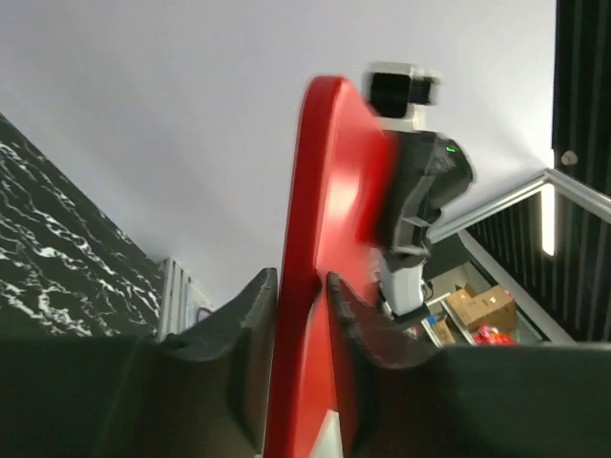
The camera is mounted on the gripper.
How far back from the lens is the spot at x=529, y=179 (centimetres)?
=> Estimated at 94.5cm.
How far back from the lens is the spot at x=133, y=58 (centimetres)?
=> Estimated at 60.0cm.
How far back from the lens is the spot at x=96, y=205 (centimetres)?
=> Estimated at 67.2cm.
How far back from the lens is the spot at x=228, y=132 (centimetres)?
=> Estimated at 70.6cm.
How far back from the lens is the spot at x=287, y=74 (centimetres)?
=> Estimated at 66.6cm.
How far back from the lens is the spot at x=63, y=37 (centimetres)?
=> Estimated at 56.2cm.
